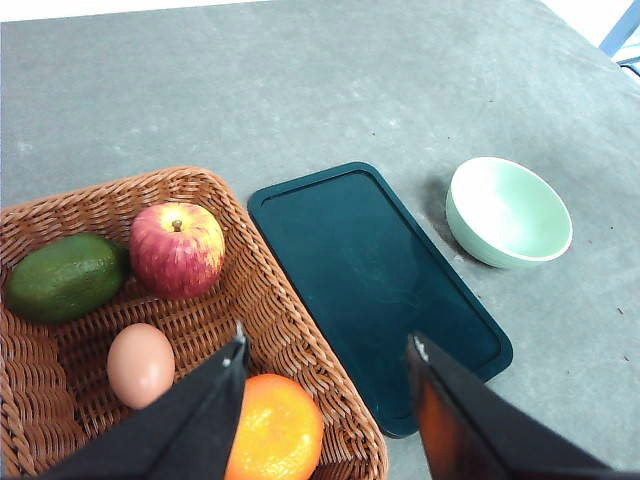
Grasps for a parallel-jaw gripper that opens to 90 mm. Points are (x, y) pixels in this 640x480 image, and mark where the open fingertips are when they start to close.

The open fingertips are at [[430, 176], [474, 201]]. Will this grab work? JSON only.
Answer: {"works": true}

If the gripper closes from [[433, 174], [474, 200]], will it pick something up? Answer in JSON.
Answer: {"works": true}

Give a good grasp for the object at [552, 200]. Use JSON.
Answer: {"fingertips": [[448, 171], [477, 192]]}

